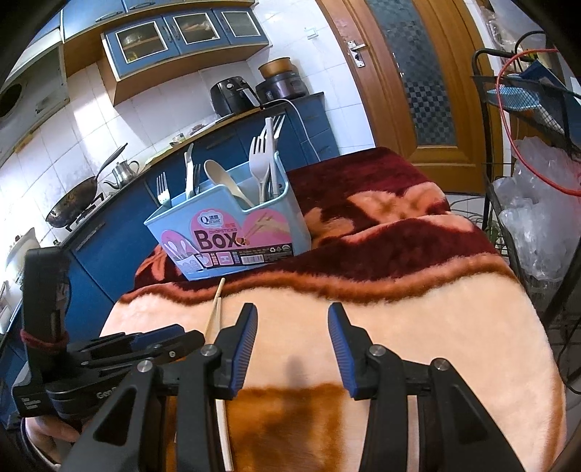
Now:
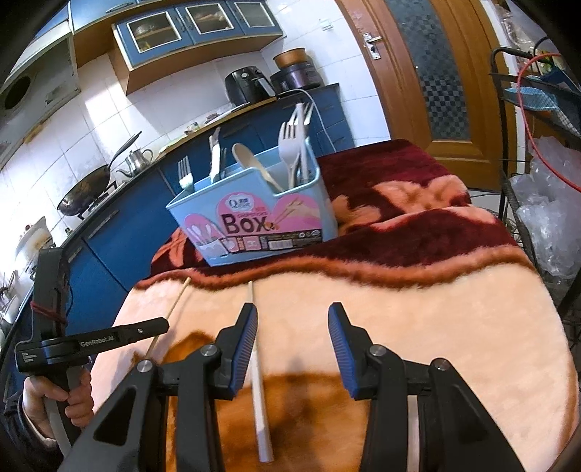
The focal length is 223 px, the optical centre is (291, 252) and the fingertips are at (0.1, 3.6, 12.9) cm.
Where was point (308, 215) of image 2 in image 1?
[277, 230]
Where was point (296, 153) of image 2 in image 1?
[265, 168]
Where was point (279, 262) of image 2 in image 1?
[251, 277]
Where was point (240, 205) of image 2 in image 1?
[211, 222]
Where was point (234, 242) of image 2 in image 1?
[208, 257]
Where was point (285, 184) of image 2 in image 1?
[256, 199]
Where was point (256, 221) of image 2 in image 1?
[227, 237]
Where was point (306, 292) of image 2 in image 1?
[276, 307]
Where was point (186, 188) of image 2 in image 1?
[164, 204]
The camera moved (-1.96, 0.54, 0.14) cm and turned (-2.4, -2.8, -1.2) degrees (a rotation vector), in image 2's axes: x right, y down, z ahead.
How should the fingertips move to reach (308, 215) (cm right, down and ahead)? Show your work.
Match in image 1: (277, 230)
Lens distortion: small
Without the rotation = (277, 230) rotated by (2.4, 2.8, 1.2) degrees = (288, 220)
Shift in x = 288 − 308 = -20 px
Pixels from centre = 288 − 291 = -3 px
Depth = (focal length × move right − pixels from centre × move ahead) ÷ shift = (223 × (-1.96) − (-3) × 0.14) ÷ (-20) = (-437.08 − (-0.42)) ÷ (-20) = -436.66 ÷ (-20) = 21.8 cm
Right of the camera = (x − centre x) × depth ÷ focal length = (308 − 291) × 21.8 ÷ 223 = 1.7 cm
Down from the camera = (y − centre y) × depth ÷ focal length = (215 − 252) × 21.8 ÷ 223 = -3.6 cm
Offset = (right, down, depth) − fingertips = (1.7, -3.6, 21.8) − (0.1, 3.6, 12.9) = (1.6, -7.2, 8.9) cm
Would the fingertips close on that exact spot? no
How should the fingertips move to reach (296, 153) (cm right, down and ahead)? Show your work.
Match in image 1: (265, 168)
Lens distortion: too large to triangulate
Estimated depth ≈ 22.7 cm
Right of the camera ≈ 0.6 cm
Down from the camera ≈ -10.8 cm
Offset = (right, down, depth) − fingertips = (0.6, -10.8, 22.7) − (0.1, 3.6, 12.9) = (0.5, -14.4, 9.8) cm
Would the fingertips close on that exact spot? no
